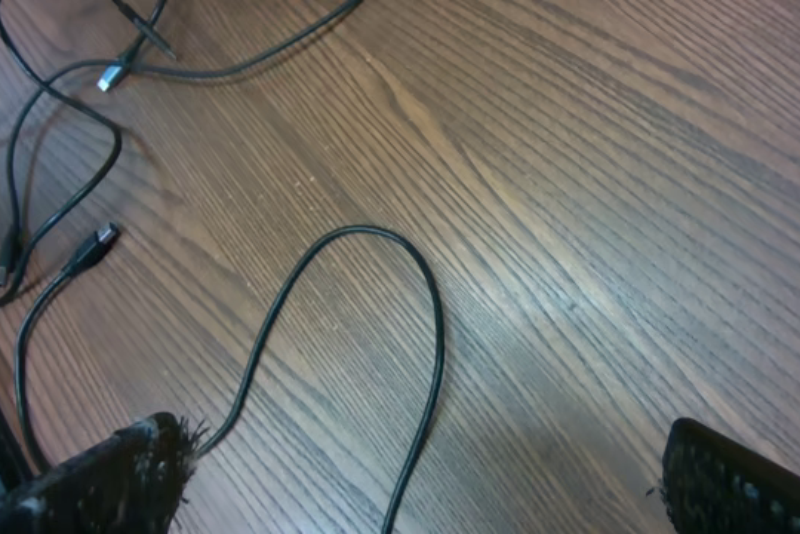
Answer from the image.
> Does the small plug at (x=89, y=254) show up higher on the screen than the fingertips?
Yes
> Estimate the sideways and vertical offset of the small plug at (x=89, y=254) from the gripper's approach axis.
251 mm left / 66 mm down
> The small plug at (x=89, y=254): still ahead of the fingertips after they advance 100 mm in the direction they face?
Yes
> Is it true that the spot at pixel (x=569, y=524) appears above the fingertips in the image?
No
